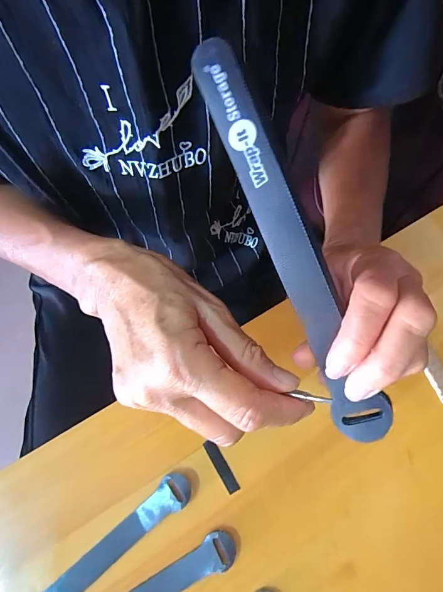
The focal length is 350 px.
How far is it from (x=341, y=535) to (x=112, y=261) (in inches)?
11.21

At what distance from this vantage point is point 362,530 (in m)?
0.289

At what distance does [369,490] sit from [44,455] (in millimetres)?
281

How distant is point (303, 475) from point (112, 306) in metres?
0.229

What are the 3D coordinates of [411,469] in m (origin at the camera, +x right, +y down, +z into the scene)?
(0.167, 0.151, 0.306)

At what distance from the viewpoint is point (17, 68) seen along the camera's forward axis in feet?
0.619

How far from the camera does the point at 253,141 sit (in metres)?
0.159

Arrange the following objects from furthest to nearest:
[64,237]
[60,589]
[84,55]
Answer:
[60,589] → [64,237] → [84,55]

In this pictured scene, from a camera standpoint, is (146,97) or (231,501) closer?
(146,97)

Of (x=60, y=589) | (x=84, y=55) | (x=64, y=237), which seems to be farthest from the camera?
(x=60, y=589)

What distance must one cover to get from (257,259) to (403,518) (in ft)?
0.923

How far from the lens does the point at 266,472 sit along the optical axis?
1.000ft

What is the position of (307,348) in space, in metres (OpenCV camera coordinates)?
(0.043, 0.026, 0.176)

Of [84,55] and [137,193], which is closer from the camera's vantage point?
[84,55]

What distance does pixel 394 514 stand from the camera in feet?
0.962

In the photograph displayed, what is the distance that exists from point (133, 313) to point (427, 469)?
0.970 ft

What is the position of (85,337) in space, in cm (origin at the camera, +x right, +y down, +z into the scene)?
(-15.8, 4.8, 40.6)

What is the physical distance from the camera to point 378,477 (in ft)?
0.996

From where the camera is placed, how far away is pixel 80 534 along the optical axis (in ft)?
0.920

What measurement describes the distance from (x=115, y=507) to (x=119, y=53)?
0.320m

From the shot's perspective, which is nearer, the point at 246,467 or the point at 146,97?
the point at 146,97

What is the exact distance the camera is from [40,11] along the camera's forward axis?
6.62 inches

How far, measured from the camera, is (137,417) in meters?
0.320
